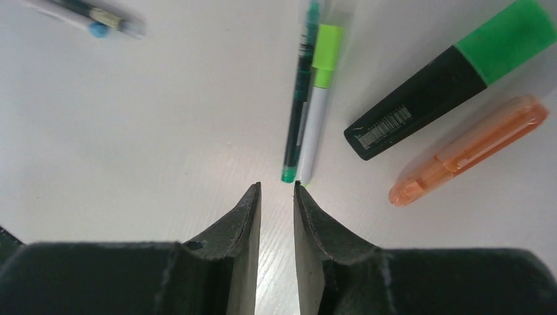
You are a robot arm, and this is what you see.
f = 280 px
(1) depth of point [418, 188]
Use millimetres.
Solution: 159 mm.
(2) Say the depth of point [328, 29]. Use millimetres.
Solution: 158 mm.
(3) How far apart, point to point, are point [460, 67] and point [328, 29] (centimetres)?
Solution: 7.1 cm.
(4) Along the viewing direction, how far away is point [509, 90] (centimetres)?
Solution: 14.6 cm.
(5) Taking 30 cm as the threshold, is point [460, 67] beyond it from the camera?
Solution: No.
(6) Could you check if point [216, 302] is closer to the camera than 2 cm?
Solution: No.
